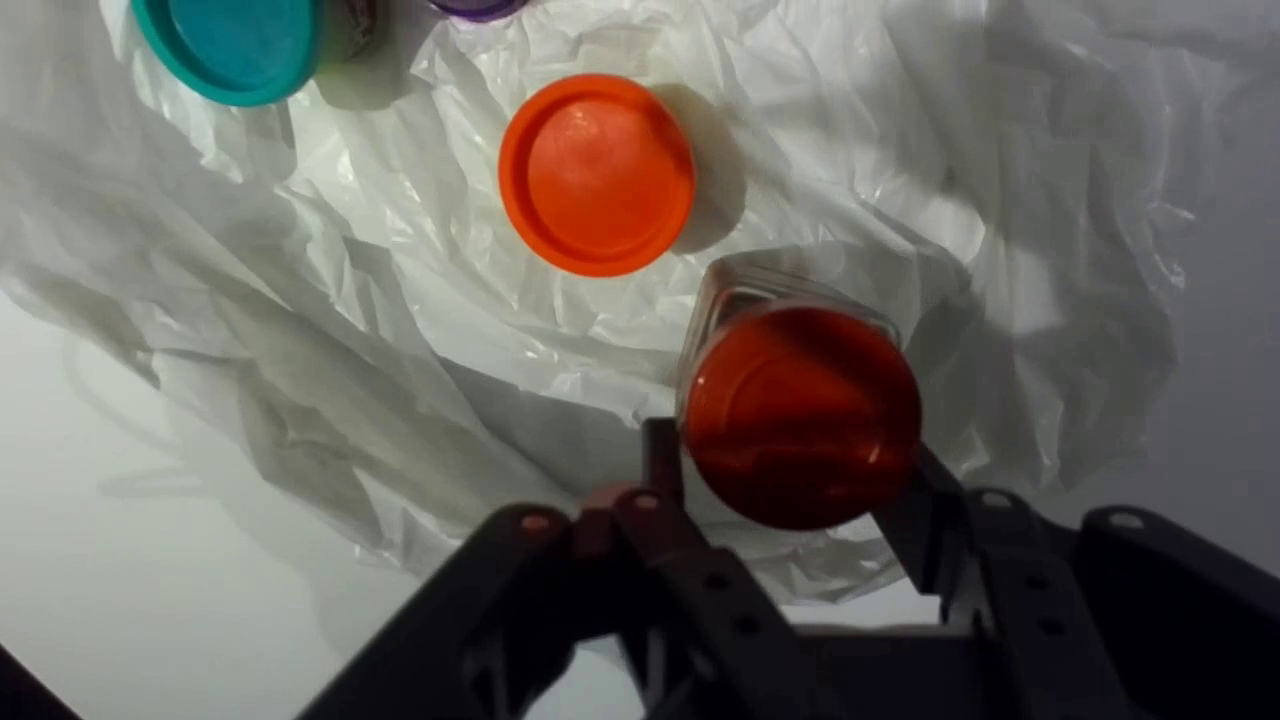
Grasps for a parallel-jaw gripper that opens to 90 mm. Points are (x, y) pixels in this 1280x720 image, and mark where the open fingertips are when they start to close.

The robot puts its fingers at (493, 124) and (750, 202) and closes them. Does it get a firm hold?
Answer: Yes

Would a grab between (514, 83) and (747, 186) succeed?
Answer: Yes

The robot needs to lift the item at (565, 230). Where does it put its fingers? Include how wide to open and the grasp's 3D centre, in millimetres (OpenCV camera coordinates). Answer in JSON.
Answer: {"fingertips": [[538, 51], [695, 261]], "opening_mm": 74, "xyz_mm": [-7, -59, 213]}

